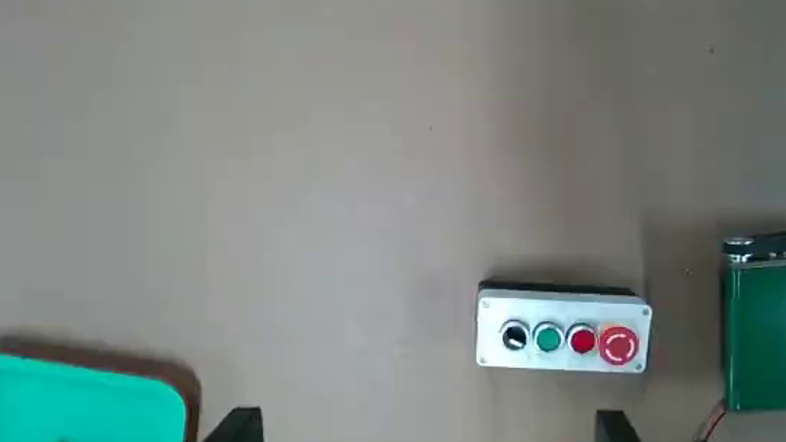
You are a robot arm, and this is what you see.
The image puts the red button at (621,348) at a depth of 54 cm.
The distance from the camera to the green button at (549,338) is 55 cm.
